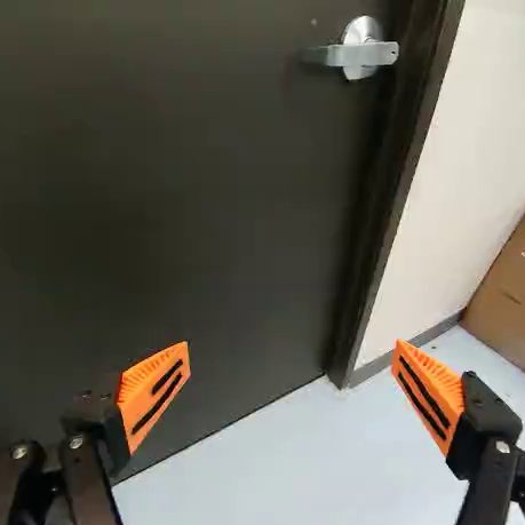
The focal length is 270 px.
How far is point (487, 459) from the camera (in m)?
0.098
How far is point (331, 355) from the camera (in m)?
0.970
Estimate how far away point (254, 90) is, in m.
0.393
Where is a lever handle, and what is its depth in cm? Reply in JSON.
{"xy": [356, 52], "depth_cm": 36.5}
